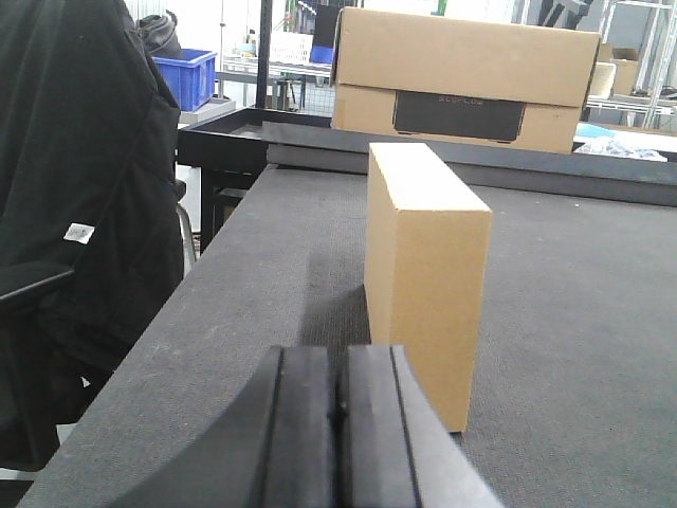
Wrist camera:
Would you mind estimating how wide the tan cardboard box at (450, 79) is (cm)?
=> About 21.2 cm
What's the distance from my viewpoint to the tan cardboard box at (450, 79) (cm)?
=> About 95.7 cm
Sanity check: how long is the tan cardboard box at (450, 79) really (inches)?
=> About 18.5 in
